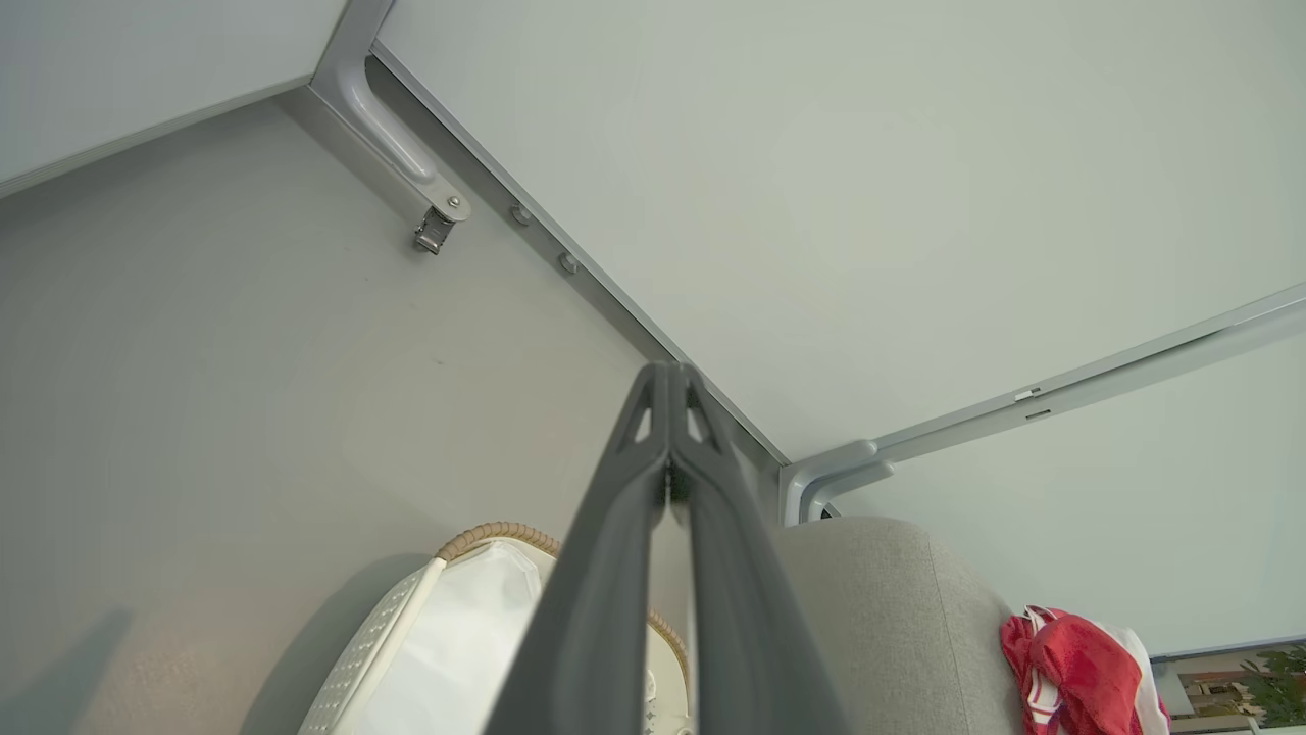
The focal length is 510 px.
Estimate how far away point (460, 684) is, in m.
0.38
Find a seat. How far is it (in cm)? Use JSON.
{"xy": [888, 613], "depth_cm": 52.2}
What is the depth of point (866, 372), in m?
0.77
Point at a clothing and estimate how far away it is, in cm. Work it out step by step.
Position in the image: (1072, 674)
Endpoints: (1011, 670), (1151, 670)
Apparent size = 1151 - 1011 = 140 px
Real size ≈ 12.7 cm
Depth = focal length × real size / apparent size = 510 × 12.7 / 140 = 46.3 cm
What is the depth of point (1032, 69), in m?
0.48
